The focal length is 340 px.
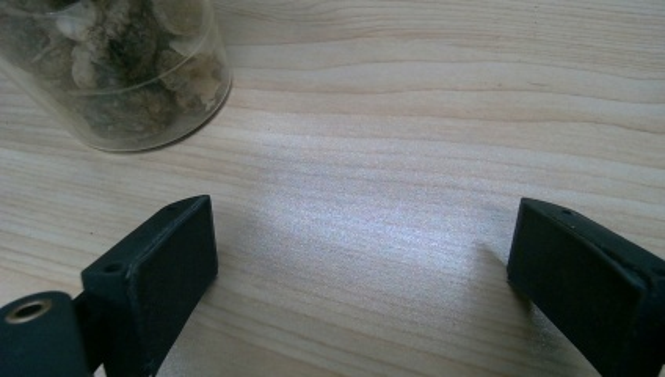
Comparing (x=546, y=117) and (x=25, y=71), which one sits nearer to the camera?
(x=25, y=71)

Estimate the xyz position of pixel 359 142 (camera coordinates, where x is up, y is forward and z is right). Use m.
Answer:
(0.017, 0.119, 0.010)

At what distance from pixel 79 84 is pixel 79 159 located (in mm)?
36

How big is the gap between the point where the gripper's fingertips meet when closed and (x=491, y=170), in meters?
0.047

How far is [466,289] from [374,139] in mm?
57

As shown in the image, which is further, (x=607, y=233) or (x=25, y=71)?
(x=25, y=71)

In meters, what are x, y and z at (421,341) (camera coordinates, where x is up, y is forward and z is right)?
(-0.039, 0.088, 0.023)

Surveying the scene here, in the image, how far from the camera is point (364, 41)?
0.475 ft

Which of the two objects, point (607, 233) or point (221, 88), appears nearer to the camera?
point (607, 233)

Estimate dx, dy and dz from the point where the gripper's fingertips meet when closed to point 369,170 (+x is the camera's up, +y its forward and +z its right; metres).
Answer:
(0.015, 0.001, 0.004)

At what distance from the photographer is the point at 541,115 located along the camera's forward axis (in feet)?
0.409

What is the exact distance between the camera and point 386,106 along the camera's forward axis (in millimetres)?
127

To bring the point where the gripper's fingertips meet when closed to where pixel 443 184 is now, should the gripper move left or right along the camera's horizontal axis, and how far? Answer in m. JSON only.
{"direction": "right", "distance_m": 0.027}

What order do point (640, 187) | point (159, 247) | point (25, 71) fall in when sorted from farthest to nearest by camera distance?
point (640, 187) → point (25, 71) → point (159, 247)

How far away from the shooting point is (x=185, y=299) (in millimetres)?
72

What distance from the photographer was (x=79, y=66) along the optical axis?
0.088 m

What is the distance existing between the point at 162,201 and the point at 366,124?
7.3 cm

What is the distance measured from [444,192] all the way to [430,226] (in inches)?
0.53

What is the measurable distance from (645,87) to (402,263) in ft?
0.401

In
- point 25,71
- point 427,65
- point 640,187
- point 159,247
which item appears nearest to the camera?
point 159,247

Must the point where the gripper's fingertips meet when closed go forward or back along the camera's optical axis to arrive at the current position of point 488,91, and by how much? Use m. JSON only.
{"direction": "forward", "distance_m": 0.018}

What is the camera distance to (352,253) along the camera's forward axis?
99 mm

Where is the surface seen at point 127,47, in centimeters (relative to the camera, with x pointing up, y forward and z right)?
(3.8, 9.0, -5.4)

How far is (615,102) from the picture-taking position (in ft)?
0.416

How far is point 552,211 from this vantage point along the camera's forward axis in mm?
74

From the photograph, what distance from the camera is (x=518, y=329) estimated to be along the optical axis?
89 mm

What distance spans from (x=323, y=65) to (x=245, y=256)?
0.083 m
